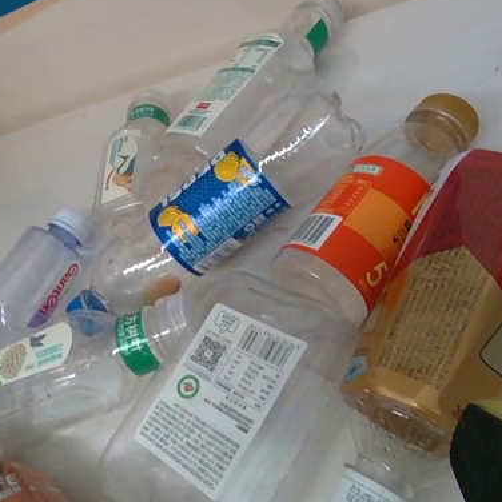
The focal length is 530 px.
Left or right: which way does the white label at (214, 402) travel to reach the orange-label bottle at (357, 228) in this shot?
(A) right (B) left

(A) right

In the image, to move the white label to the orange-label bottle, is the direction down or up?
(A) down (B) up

(B) up

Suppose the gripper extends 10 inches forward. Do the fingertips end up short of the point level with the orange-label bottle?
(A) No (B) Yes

(A) No

